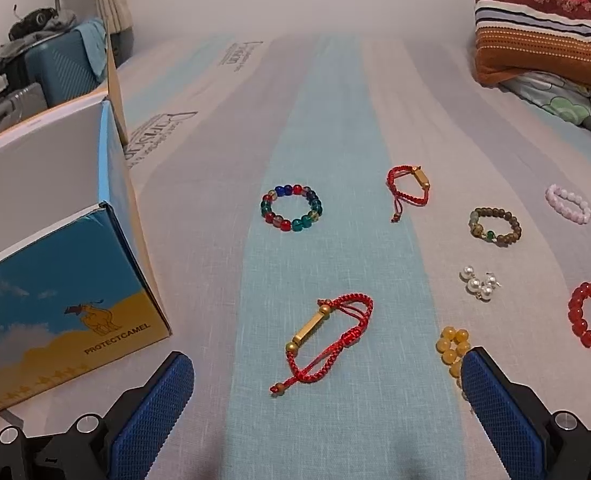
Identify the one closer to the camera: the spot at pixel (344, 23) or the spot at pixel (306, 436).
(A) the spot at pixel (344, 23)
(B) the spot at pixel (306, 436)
B
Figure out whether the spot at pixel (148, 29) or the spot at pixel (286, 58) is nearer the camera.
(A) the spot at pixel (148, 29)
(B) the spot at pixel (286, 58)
B
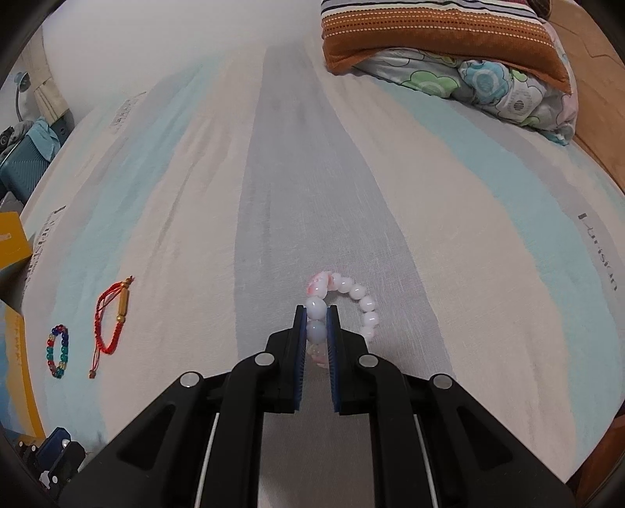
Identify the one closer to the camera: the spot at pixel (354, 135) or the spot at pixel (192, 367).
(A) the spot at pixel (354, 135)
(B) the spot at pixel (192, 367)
B
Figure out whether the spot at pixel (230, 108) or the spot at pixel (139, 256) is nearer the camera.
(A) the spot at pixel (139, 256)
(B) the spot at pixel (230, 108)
A
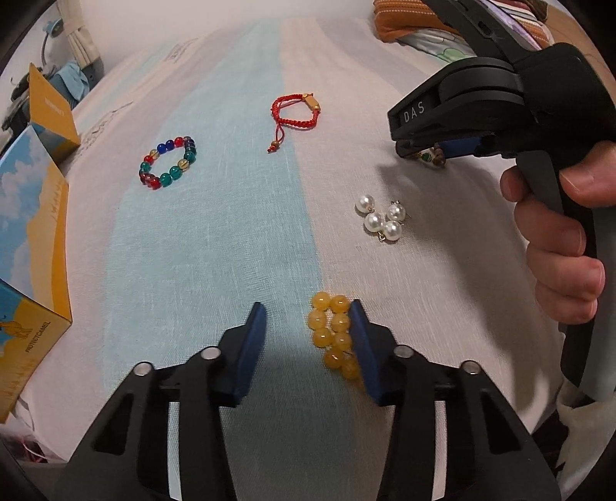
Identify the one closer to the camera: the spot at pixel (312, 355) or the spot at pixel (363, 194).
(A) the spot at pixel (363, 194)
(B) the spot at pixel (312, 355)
B
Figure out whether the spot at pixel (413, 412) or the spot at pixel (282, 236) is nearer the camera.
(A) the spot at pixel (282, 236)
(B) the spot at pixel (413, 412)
B
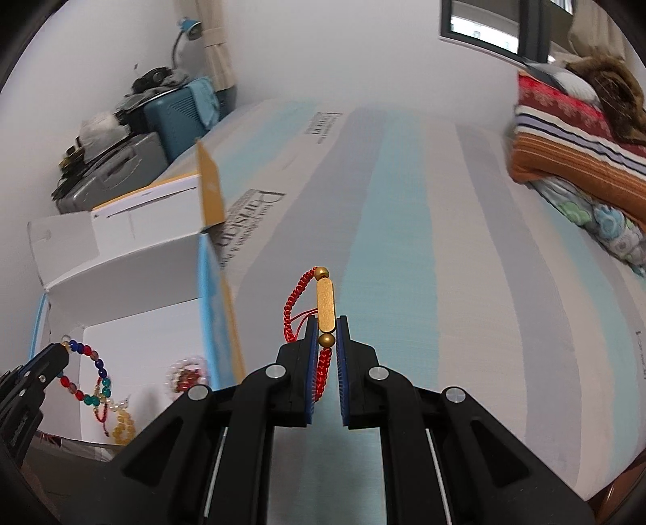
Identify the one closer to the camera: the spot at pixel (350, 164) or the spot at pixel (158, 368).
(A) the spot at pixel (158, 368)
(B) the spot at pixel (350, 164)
A
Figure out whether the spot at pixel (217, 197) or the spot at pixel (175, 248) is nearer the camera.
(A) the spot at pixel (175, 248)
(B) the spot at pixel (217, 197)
A
